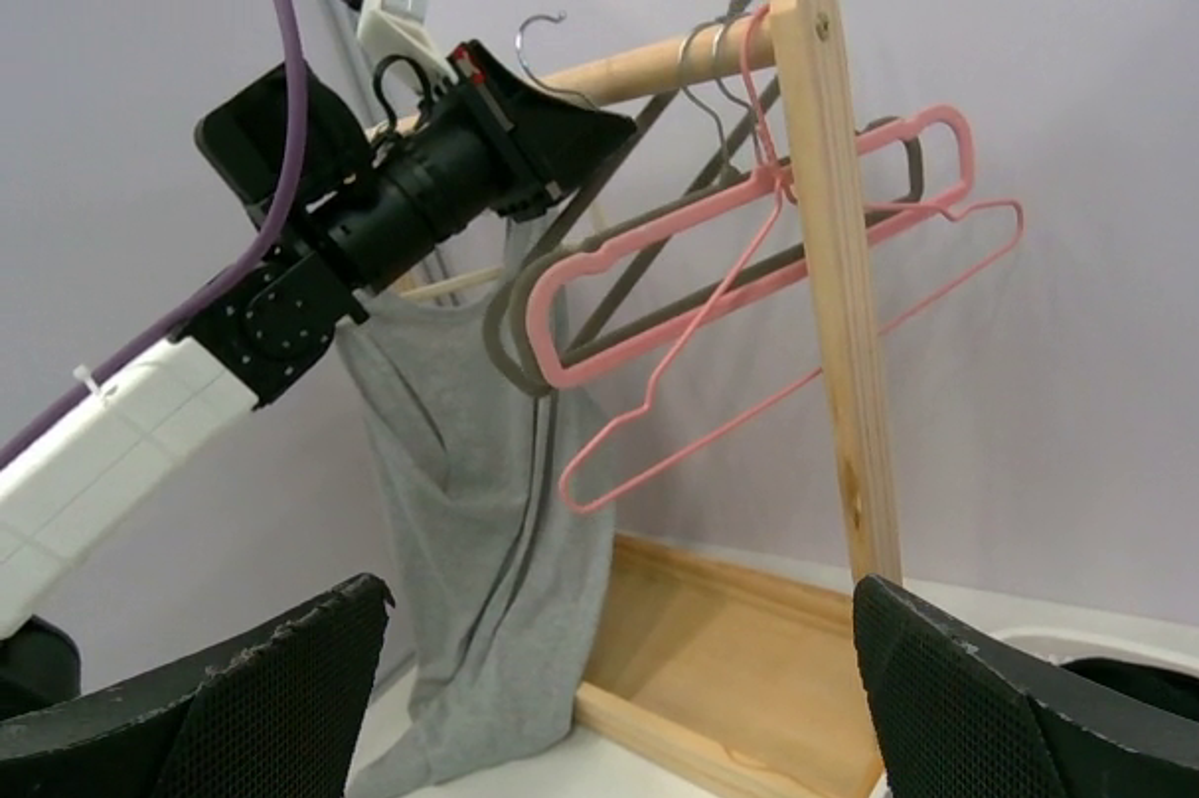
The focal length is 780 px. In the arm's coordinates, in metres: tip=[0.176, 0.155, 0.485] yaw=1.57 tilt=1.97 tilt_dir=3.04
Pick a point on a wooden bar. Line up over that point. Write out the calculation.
Wooden bar: at (814, 83)
Going straight down, the gripper lands: below the picture
Offset right in the picture ≈ 0.121 m
Offset up in the picture ≈ 0.332 m
Picture right, in the arm's axes = (cos(yaw), sin(yaw)) = (cos(1.57), sin(1.57)) = (0.001, 1.000)
Picture up, in the arm's axes = (-sin(yaw), cos(yaw)) = (-1.000, 0.001)
Move = offset right × picture right + offset up × picture up = 0.121 × (0.001, 1.000) + 0.332 × (-1.000, 0.001) = (-0.332, 0.121) m
Goal = tip + move = (0.176, 0.155) + (-0.332, 0.121) = (-0.156, 0.276) m
Distance to move = √((-0.332)² + 0.121²) = 0.353 m
Already lined up (within 0.02 m)? 0.353 ≥ 0.02, so no
